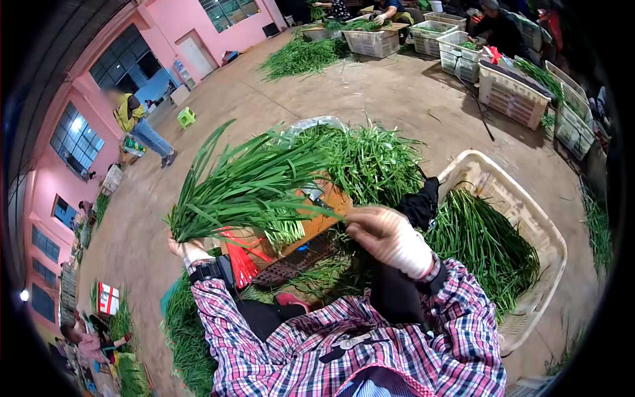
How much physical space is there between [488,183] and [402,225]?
2.236 ft

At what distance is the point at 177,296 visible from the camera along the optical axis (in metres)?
0.879

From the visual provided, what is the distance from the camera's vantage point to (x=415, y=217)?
0.578 meters

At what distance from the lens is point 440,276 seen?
0.837 feet

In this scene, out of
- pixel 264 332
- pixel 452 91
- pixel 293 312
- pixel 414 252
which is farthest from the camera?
pixel 452 91

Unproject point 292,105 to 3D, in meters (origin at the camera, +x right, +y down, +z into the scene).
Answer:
(-0.202, -0.820, 1.914)

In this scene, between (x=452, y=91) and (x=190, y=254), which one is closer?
(x=190, y=254)

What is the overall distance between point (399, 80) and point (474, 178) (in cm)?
133.5

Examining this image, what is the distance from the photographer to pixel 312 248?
0.877 metres

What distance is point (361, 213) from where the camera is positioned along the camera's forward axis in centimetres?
31.1

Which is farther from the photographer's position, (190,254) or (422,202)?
(422,202)

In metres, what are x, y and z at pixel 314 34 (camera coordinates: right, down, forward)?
(0.039, -2.359, 2.496)

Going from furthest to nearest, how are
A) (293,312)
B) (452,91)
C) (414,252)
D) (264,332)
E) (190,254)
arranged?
(452,91)
(293,312)
(264,332)
(190,254)
(414,252)

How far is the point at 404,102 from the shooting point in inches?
54.69

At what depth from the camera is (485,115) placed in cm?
105.3

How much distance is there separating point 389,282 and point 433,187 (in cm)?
34.8

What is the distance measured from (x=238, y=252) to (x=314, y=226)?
34.1cm

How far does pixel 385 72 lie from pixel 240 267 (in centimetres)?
207.9

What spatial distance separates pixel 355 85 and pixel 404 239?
70.64 inches

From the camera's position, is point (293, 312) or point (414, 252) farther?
point (293, 312)

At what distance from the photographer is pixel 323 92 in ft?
6.186

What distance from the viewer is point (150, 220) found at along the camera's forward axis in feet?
5.679

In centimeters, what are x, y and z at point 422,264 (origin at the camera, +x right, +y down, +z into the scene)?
(17.1, 12.1, 26.6)
